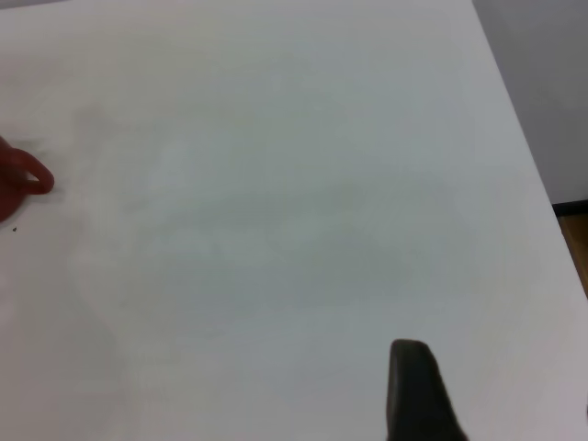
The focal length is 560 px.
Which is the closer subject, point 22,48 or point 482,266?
point 482,266

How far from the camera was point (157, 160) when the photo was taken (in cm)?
52.3

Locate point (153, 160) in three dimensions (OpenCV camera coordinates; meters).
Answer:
(-0.126, -0.061, 0.523)

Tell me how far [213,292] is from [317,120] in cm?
19.9

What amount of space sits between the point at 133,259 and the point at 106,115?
16.3cm

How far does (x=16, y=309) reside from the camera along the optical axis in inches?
17.87

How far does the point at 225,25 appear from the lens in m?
0.607

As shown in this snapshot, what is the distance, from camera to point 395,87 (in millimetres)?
560

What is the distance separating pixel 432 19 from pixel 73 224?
423 millimetres

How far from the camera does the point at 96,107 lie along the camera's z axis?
1.818ft

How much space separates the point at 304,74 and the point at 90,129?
0.218 metres

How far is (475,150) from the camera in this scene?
522mm

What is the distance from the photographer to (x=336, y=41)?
593mm

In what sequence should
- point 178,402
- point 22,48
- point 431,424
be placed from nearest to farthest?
point 431,424
point 178,402
point 22,48

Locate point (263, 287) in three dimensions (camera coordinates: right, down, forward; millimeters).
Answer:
(-21, 51, 459)

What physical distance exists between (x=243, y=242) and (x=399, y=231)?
13.5 cm

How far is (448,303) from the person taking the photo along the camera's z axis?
449 millimetres

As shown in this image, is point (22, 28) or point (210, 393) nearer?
point (210, 393)

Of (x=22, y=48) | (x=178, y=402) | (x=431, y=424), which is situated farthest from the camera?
(x=22, y=48)

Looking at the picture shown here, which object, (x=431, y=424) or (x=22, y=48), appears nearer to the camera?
(x=431, y=424)

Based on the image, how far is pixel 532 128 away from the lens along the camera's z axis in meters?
0.954

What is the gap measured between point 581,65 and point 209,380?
0.730 metres

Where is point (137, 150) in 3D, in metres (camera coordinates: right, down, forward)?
(-0.143, -0.071, 0.528)
